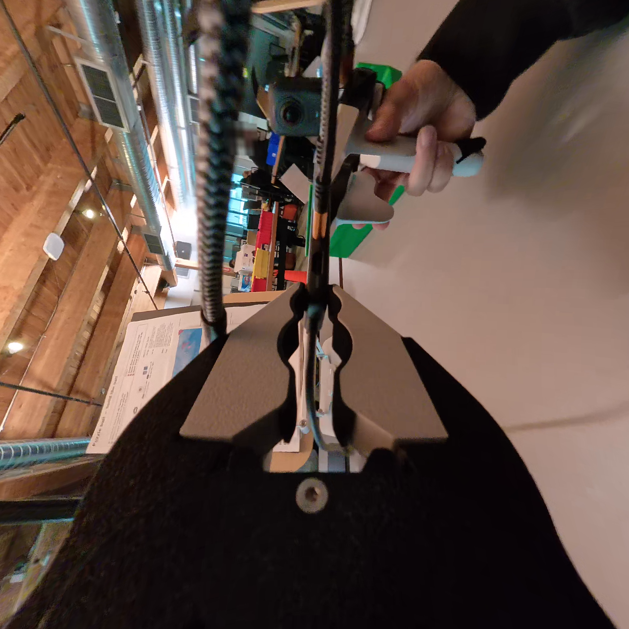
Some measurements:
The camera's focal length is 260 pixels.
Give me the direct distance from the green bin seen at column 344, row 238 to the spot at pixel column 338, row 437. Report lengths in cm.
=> 52 cm
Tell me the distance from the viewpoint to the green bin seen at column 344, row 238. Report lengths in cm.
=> 56 cm
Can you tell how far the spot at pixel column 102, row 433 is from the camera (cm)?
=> 53 cm
